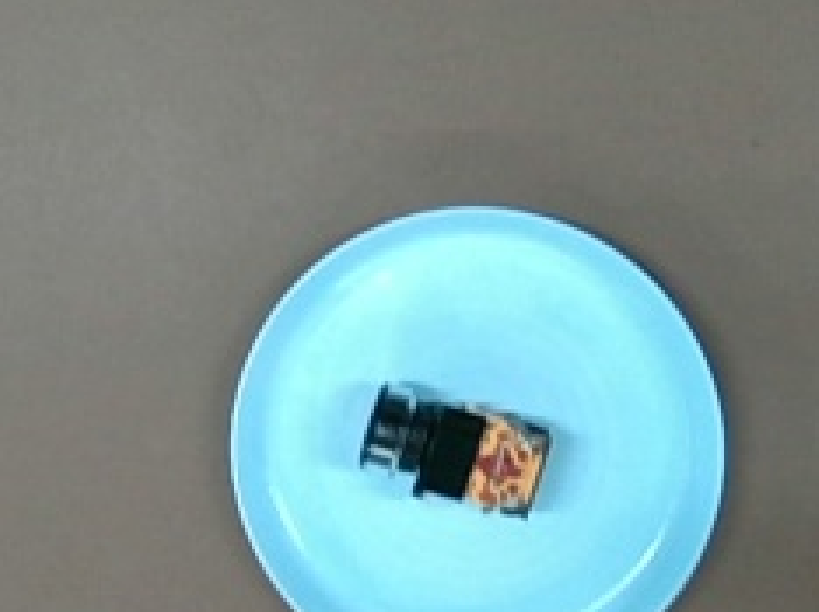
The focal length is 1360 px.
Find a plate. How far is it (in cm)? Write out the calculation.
Location: (502, 309)
Endpoints: (232, 449), (722, 449)
Size in the image = 722 - 232 = 490 px
Physical size: about 18.5 cm
Distance from the camera = focal length * physical size / size in the image = 1360 * 18.5 / 490 = 51.3 cm
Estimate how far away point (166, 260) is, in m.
0.544
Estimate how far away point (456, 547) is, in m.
0.532
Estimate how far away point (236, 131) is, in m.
0.533
